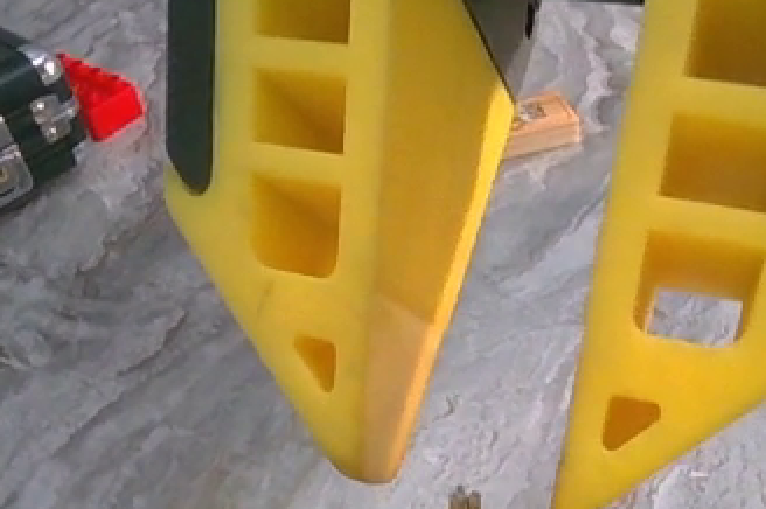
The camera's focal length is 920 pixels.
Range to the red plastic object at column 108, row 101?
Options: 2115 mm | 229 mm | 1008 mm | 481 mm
481 mm

